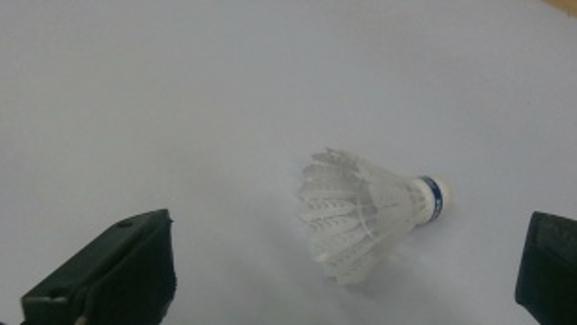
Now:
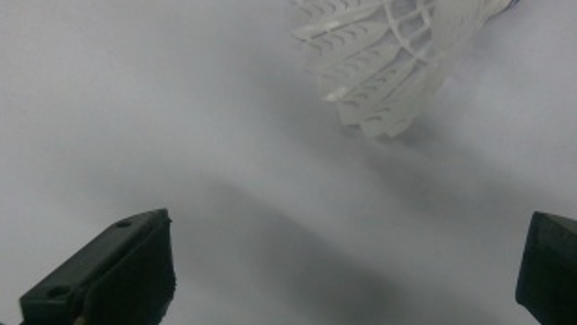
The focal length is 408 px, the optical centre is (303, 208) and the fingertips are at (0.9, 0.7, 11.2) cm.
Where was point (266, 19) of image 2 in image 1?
[283, 206]
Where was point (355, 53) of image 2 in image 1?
[337, 234]
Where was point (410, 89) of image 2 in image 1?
[370, 259]
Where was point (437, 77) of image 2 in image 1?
[388, 255]
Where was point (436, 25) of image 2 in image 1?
[381, 220]
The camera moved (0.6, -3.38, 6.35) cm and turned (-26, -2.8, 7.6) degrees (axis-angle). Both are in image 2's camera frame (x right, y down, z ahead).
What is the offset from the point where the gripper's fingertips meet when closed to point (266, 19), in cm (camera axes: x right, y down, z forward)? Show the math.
In image 1: (283, 206)
Lens distortion: small
Without the rotation = (283, 206) rotated by (26, 2.8, -7.6) degrees = (289, 9)
Shift in x = 289 - 266 = 23 px
Pixels from centre = 289 - 303 = -14 px
Depth = (focal length * move right - pixels from centre * move ahead) / shift = (408 * 0.6 - (-14) * 6.35) / 23 = (244.8 - (-88.9)) / 23 = 333.7 / 23 = 14.5 cm
Right of the camera = (x - centre x) * depth / focal length = (266 - 303) * 14.5 / 408 = -1.3 cm
Down from the camera = (y - centre y) * depth / focal length = (19 - 208) * 14.5 / 408 = -6.7 cm
Offset = (right, down, depth) - fingertips = (-1.3, -6.7, 14.5) - (0.9, 0.7, 11.2) = (-2.2, -7.4, 3.3) cm
Is that point where the fingertips would close? no
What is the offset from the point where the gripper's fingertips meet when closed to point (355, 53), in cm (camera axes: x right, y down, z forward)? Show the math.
In image 1: (337, 234)
Lens distortion: small, but the point shifts too little to triangulate reliably
Depth by eye ≈ 14.3 cm
Right of the camera = (x - centre x) * depth / focal length = (355 - 303) * 14.3 / 408 = 1.8 cm
Down from the camera = (y - centre y) * depth / focal length = (53 - 208) * 14.3 / 408 = -5.4 cm
Offset = (right, down, depth) - fingertips = (1.8, -5.4, 14.3) - (0.9, 0.7, 11.2) = (0.9, -6.1, 3.1) cm
Is that point where the fingertips would close? no
